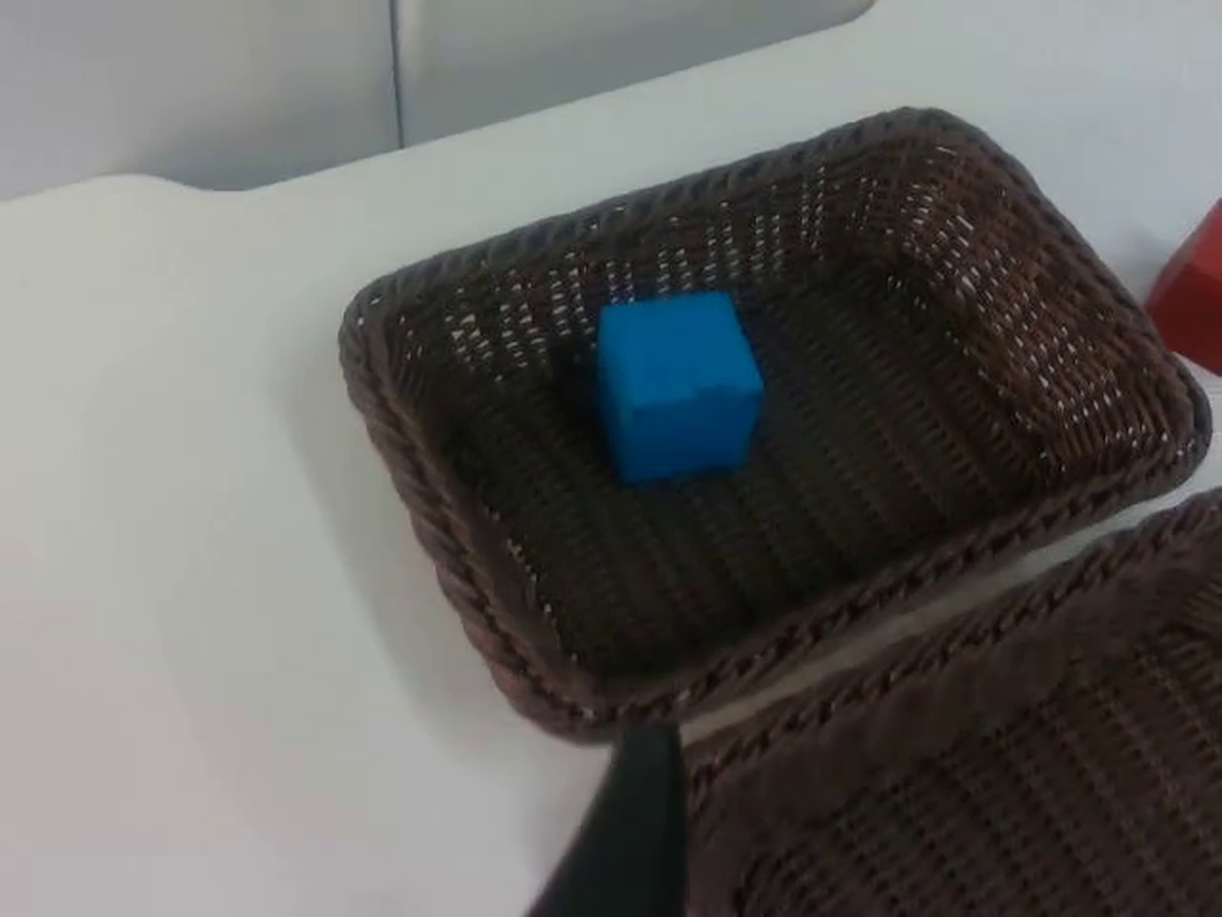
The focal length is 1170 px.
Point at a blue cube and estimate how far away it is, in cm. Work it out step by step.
Position in the image: (678, 383)
Edges: (664, 298), (694, 473)
Size in pixels = √((694 − 664)² + (473 − 298)²) = 178 px
Actual size ≈ 6.9 cm
Distance = focal length × actual size ÷ size in pixels = 1170 × 6.9 ÷ 178 = 45.4 cm
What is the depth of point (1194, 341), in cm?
53.3
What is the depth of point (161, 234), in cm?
50.9
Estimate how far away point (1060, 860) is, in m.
0.410
